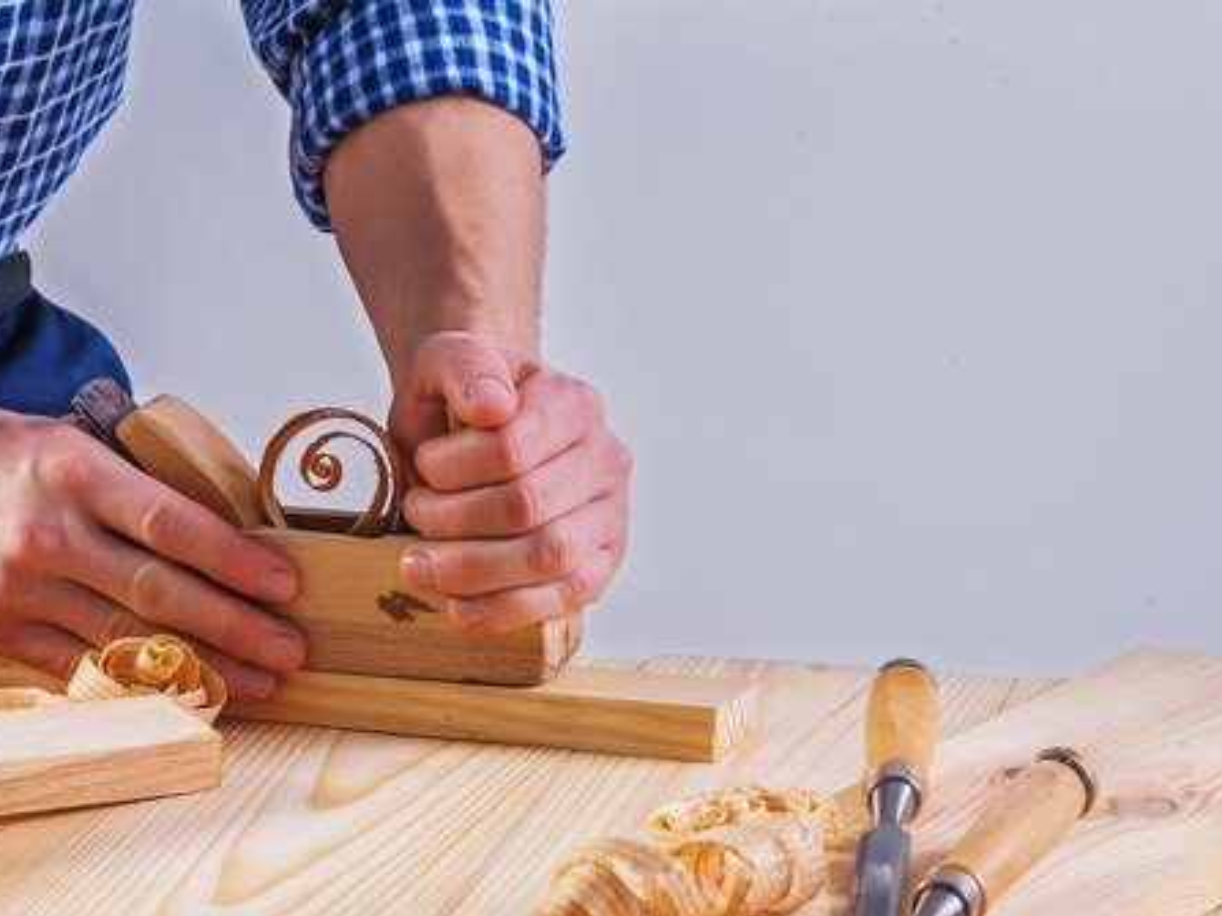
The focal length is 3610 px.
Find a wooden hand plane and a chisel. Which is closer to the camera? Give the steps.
Wooden hand plane: at (326, 559), depth ≈ 166.4 cm
Chisel: at (944, 903), depth ≈ 133.8 cm
Depths: 133.8 < 166.4
Closer to the camera: chisel
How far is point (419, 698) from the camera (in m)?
1.647
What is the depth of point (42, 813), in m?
1.528
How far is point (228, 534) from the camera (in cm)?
165.9
